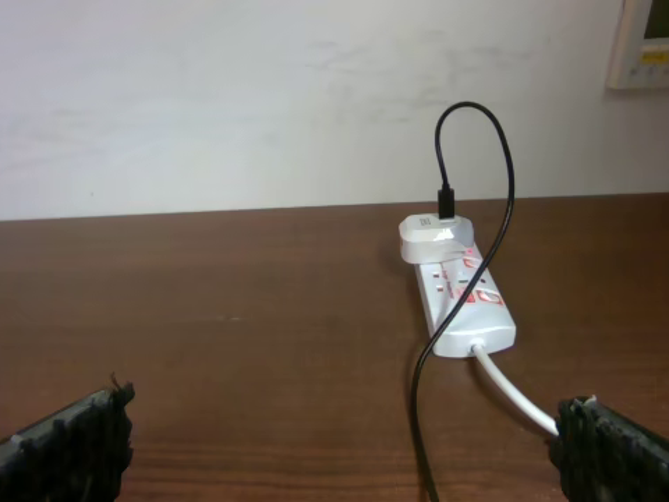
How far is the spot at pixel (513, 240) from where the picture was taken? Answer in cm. The spot at pixel (513, 240) sits about 51.5cm away.
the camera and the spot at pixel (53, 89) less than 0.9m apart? Yes
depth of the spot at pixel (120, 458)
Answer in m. Approximately 0.092m.
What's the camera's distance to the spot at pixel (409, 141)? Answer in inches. It's about 23.0in away.
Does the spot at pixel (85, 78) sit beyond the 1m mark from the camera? No
